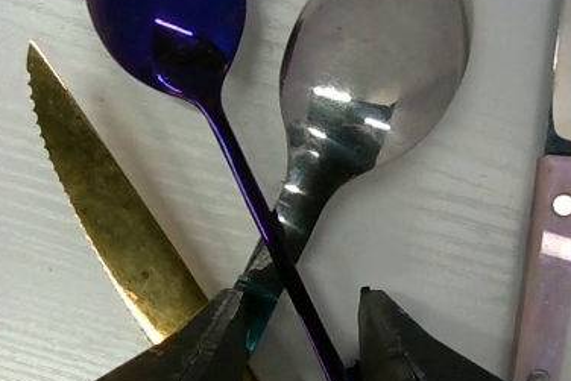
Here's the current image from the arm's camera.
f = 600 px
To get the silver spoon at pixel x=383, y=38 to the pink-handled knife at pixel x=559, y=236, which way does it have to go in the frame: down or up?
down
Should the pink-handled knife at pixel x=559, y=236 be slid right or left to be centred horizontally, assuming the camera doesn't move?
left
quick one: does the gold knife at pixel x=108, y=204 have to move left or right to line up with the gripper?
right
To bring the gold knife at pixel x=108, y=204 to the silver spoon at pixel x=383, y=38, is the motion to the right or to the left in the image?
right
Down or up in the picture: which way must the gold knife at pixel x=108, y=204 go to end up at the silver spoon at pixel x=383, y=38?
up
